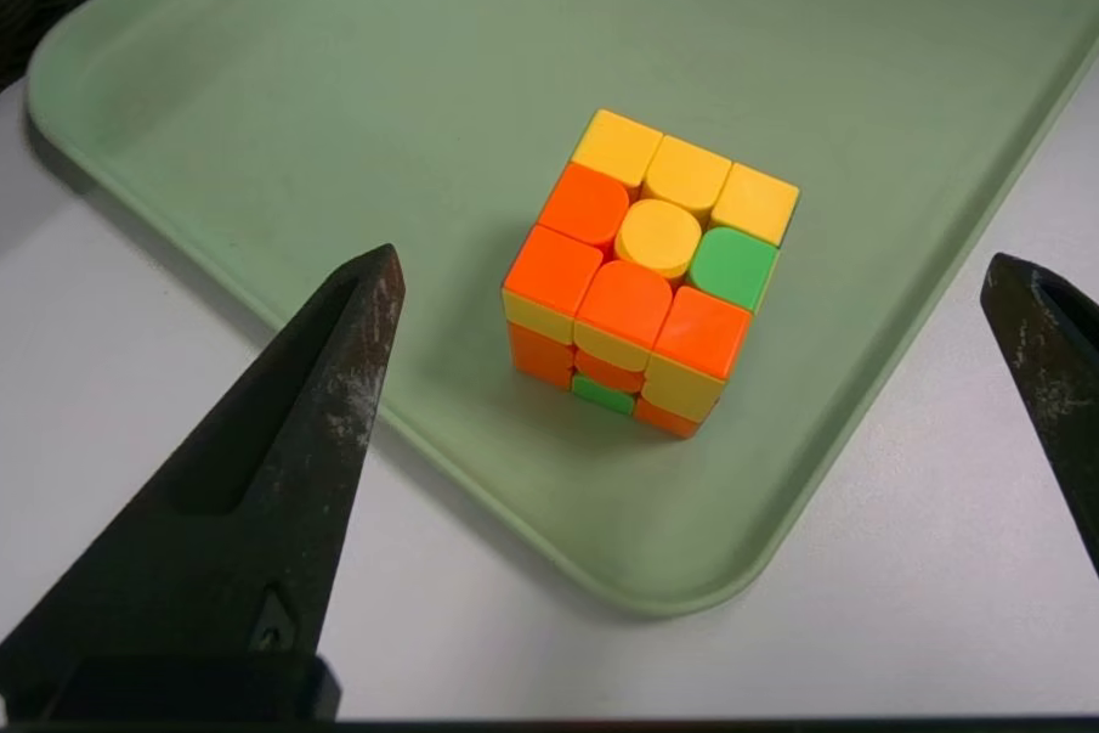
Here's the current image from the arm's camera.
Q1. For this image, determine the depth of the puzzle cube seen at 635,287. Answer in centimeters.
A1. 17.7

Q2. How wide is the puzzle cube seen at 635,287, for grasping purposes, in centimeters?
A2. 5.4

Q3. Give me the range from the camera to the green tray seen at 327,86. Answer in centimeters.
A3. 25.7

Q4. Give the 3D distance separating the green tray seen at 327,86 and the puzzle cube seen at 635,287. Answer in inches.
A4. 5.7

